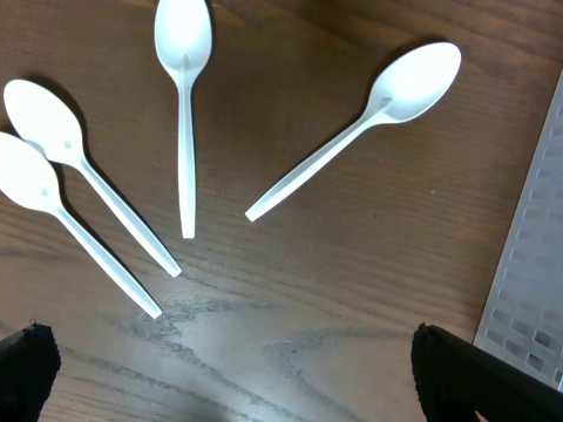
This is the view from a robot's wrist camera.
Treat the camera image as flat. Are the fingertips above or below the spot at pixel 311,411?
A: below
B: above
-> B
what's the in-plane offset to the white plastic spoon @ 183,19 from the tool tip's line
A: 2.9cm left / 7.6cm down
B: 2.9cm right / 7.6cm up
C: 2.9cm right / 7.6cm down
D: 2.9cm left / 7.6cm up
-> D
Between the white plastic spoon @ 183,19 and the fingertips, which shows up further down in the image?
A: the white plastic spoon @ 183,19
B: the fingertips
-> B
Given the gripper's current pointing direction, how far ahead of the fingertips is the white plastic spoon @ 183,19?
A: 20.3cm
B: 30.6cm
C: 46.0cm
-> A
